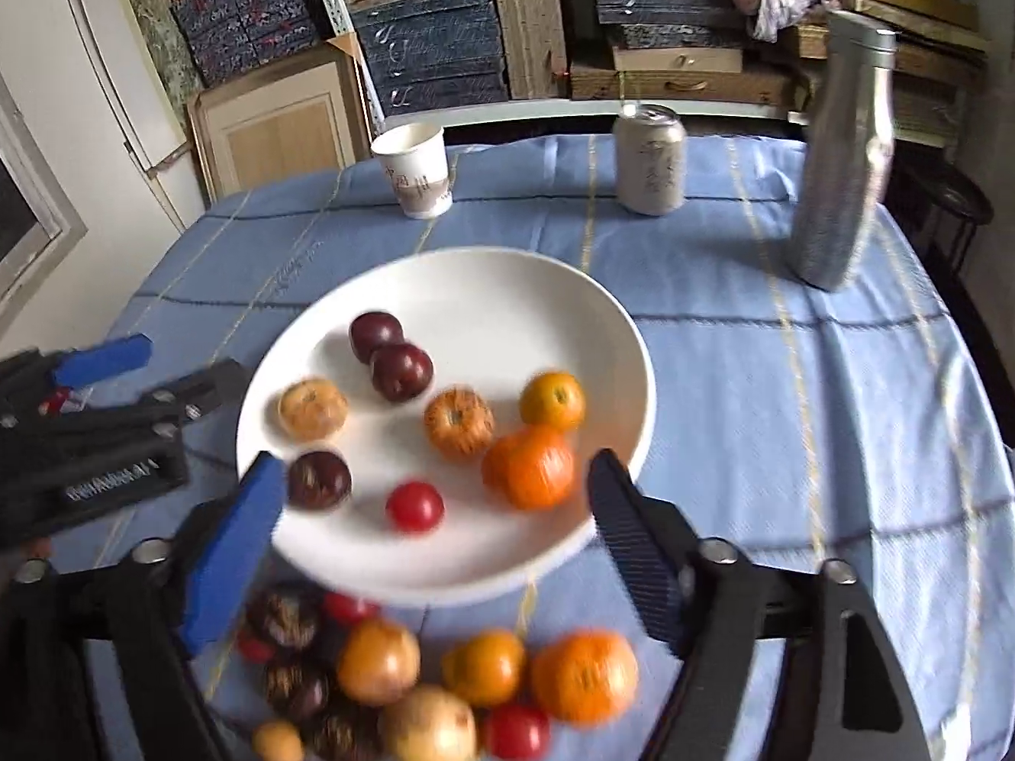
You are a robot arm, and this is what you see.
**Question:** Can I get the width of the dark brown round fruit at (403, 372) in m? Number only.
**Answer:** 0.038

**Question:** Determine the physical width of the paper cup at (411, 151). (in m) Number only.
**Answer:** 0.058

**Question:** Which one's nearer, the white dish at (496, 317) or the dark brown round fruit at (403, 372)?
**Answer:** dark brown round fruit

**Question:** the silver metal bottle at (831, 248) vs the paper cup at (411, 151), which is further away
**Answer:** paper cup

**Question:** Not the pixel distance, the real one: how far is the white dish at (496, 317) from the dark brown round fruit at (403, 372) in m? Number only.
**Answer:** 0.089

